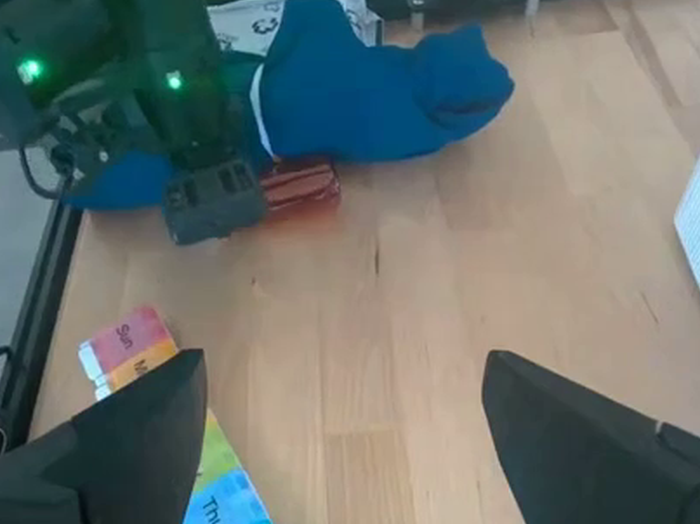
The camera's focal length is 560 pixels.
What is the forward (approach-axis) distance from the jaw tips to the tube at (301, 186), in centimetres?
31.6 centimetres
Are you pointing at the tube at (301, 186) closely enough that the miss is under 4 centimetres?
yes
